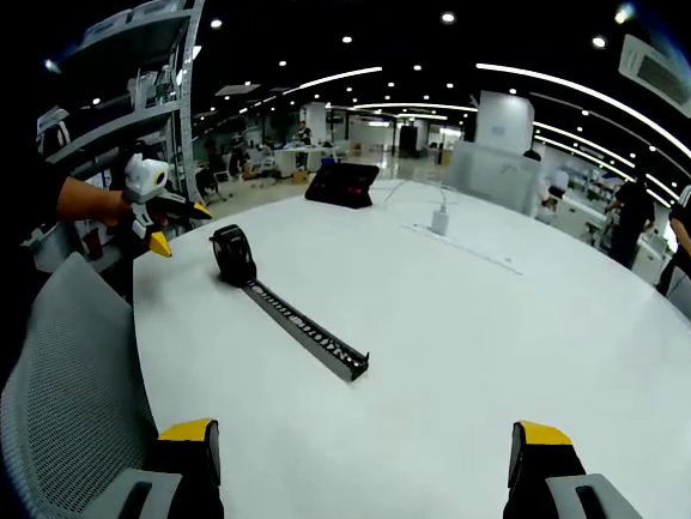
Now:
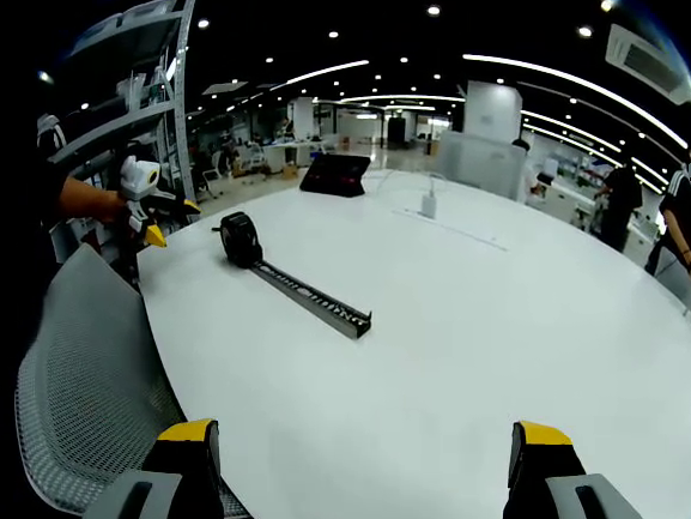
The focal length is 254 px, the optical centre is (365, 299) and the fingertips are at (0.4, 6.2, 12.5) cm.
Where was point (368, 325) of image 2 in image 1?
[364, 367]
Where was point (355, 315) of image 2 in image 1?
[350, 355]
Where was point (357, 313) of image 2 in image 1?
[353, 352]
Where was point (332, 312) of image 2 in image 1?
[325, 348]
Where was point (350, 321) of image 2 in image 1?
[344, 362]
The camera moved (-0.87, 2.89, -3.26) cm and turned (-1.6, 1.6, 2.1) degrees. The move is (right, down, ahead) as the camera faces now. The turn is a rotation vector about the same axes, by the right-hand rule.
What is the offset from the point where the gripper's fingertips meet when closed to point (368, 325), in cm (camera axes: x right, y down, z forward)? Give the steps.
Same point in image 1: (364, 367)
Lens distortion: small
Without the rotation = (364, 367) rotated by (1.6, -1.6, -2.1) degrees = (359, 360)
Shift in y = 360 - 325 = 35 px
Pixels from centre = 360 - 299 = 61 px
Depth = (focal length · move down - pixels from centre · move ahead) / shift = (254 · 2.89 - 61 · (-3.26)) / 35 = (734.06 - (-198.86)) / 35 = 932.92 / 35 = 26.7 cm
Right of the camera = (x - centre x) · depth / focal length = (368 - 365) · 26.7 / 254 = 0.3 cm
Down from the camera = (y - centre y) · depth / focal length = (325 - 299) · 26.7 / 254 = 2.7 cm
Offset = (right, down, depth) - fingertips = (0.3, 2.7, 26.7) - (0.4, 6.2, 12.5) = (-0.1, -3.5, 14.2) cm
Between the fingers? no
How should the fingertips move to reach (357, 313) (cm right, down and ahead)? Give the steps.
Same point in image 1: (353, 352)
Lens distortion: small
Without the rotation = (353, 352) rotated by (1.6, -1.6, -2.1) degrees = (348, 345)
Shift in y = 345 - 313 = 32 px
Pixels from centre = 345 - 299 = 46 px
Depth = (focal length · move down - pixels from centre · move ahead) / shift = (254 · 2.89 - 46 · (-3.26)) / 32 = (734.06 - (-149.96)) / 32 = 884.02 / 32 = 27.6 cm
Right of the camera = (x - centre x) · depth / focal length = (357 - 365) · 27.6 / 254 = -0.9 cm
Down from the camera = (y - centre y) · depth / focal length = (313 - 299) · 27.6 / 254 = 1.5 cm
Offset = (right, down, depth) - fingertips = (-0.9, 1.5, 27.6) - (0.4, 6.2, 12.5) = (-1.3, -4.7, 15.1) cm
Between the fingers? no
